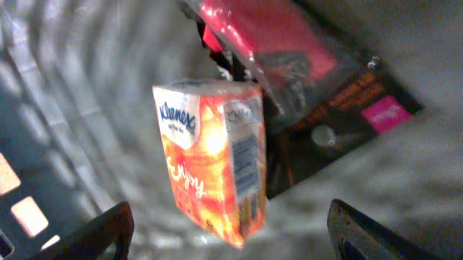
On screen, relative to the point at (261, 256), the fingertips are higher.
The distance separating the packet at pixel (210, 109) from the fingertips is 0.043 meters.
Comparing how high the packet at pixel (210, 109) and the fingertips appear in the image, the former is higher.
